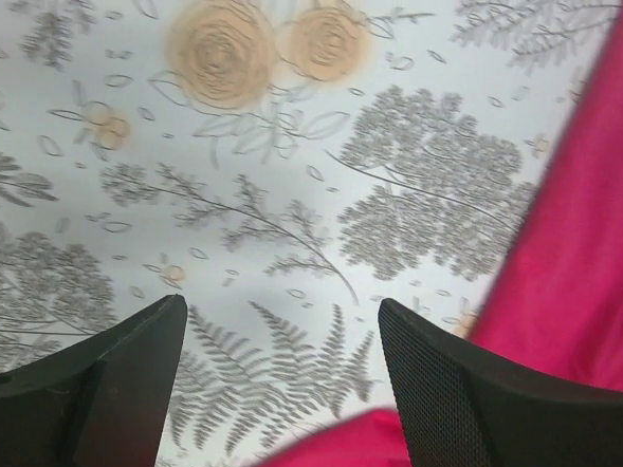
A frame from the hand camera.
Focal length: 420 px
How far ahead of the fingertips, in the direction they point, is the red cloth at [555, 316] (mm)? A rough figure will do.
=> 43
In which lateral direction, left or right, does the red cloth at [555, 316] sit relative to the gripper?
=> right
